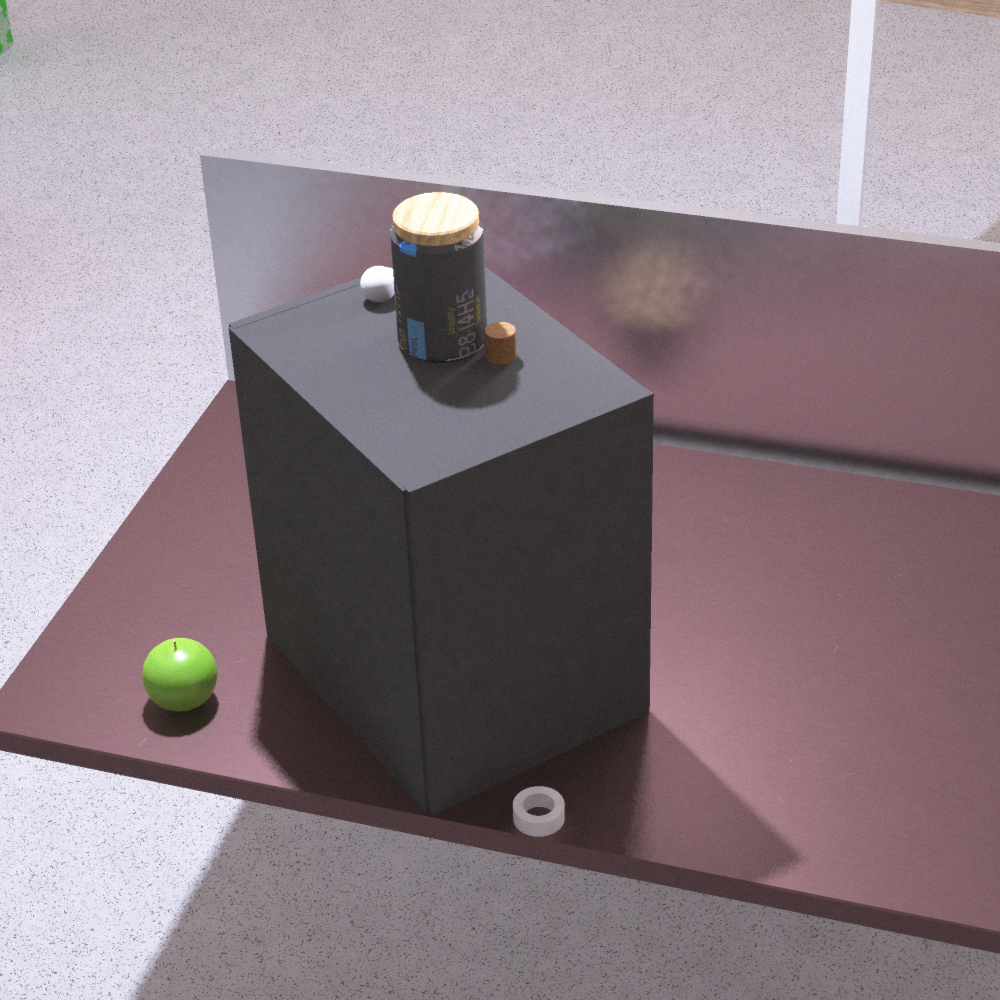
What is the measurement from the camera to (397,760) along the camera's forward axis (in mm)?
2194

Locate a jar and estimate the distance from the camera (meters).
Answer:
[439,277], 2.040 meters

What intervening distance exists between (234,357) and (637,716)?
1.858ft

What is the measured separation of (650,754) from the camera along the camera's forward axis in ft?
7.338

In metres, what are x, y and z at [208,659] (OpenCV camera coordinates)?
(-0.310, 0.169, 2.292)

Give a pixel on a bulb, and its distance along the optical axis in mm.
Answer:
(378,284), 2174 mm

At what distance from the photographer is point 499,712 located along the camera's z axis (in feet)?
7.067

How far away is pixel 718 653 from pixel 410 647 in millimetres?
447

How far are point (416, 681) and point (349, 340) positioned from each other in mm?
347

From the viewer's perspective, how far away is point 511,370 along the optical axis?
6.855ft

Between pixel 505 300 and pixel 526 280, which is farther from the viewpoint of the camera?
pixel 526 280

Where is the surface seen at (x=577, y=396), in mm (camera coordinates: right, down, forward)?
(74, -98, 2050)

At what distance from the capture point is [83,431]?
160.21 inches

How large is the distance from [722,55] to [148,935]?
9.859 feet

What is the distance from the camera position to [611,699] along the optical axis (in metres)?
2.244

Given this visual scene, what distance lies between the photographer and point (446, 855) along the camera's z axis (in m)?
3.157

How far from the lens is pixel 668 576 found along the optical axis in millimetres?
2472

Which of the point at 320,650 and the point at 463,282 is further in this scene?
the point at 320,650
